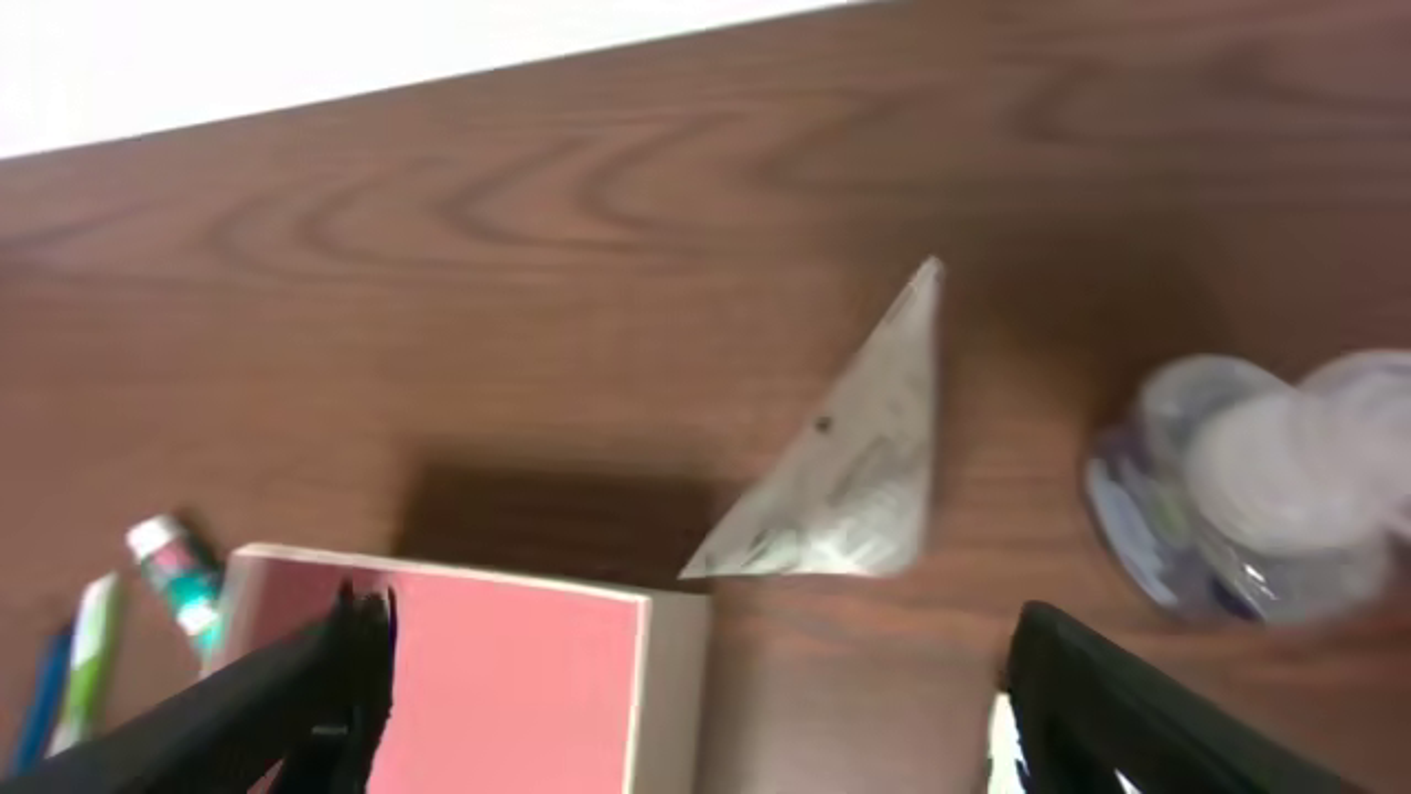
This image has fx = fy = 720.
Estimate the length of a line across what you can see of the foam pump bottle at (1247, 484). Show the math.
True size ≈ 7.4 cm
Edges: (1247, 362), (1247, 618)
Size in pixels = 618 − 362 = 256 px
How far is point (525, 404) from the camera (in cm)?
39.1
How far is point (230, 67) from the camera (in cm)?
47.2
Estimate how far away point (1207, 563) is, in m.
0.207
